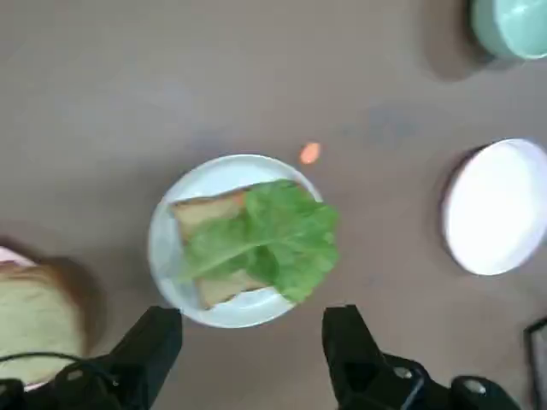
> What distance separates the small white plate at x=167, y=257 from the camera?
I'd estimate 0.323 m.
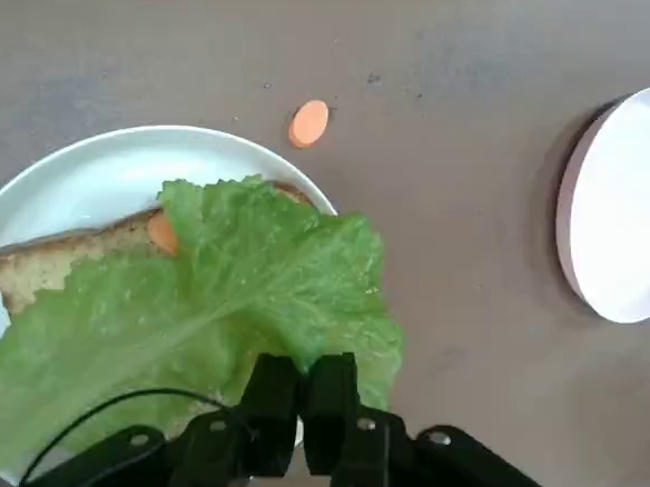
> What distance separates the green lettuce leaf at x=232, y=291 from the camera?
I'd estimate 0.144 m.
